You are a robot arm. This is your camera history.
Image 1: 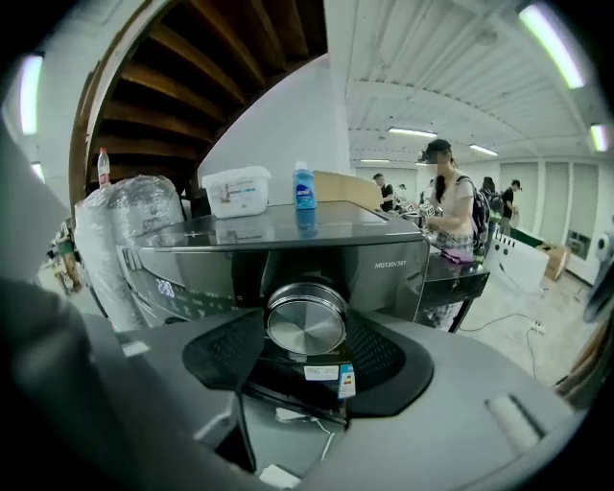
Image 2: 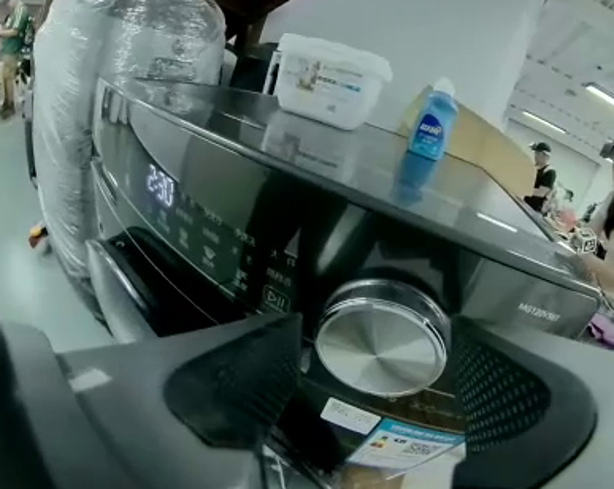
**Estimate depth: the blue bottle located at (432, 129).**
approx. 26.4cm

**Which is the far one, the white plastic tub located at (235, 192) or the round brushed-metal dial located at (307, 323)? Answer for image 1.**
the white plastic tub

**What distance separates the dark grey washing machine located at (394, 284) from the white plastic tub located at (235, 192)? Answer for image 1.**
approx. 33.4cm

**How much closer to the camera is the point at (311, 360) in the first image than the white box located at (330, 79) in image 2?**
13.8cm

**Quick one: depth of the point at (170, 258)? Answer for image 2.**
approx. 19.1cm

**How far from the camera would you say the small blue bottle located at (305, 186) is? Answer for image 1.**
approx. 32.3cm

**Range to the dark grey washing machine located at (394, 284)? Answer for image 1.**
approx. 10.0cm

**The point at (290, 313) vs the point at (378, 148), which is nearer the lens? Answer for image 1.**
the point at (290, 313)

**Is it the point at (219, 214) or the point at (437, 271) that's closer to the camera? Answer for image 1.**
the point at (219, 214)

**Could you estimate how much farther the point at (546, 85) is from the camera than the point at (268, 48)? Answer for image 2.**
approx. 120.4cm

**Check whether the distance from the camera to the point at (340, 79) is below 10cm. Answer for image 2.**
no

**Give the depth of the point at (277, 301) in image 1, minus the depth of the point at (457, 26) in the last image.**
-74.3cm

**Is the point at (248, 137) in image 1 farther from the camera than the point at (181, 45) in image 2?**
yes

